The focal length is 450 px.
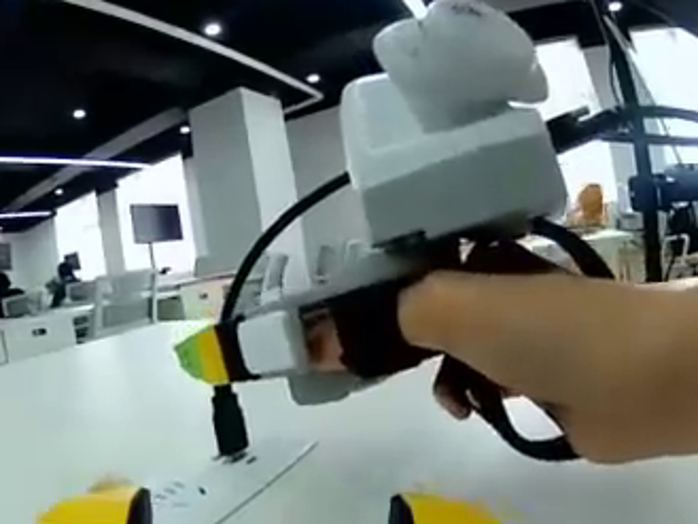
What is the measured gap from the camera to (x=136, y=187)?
5.523 meters

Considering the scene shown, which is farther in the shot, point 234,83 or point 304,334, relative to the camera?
point 234,83

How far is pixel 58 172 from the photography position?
188.16 inches

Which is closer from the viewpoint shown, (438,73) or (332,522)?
(438,73)

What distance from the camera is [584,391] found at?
0.105 m

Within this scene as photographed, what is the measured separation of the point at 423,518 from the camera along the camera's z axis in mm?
87

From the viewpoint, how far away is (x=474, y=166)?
12.6 centimetres

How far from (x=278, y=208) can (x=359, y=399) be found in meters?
4.022

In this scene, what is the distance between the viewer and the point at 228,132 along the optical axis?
4.077 meters

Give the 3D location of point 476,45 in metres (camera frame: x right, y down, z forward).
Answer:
(0.042, -0.066, 0.124)

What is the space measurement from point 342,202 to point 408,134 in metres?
5.260

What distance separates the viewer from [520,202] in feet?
0.418

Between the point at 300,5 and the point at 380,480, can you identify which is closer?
the point at 380,480

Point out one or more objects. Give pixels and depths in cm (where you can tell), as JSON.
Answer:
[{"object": "black USB connector", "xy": [230, 427], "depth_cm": 21.2}, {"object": "black data cable", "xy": [270, 228]}, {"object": "white power strip", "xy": [223, 491], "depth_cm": 18.3}]

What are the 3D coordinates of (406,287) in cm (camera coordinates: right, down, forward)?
(1.8, 0.8, 13.7)

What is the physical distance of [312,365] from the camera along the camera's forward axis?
15.1 cm

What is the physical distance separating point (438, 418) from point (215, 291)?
9.387 feet

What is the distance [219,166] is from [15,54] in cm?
221.7
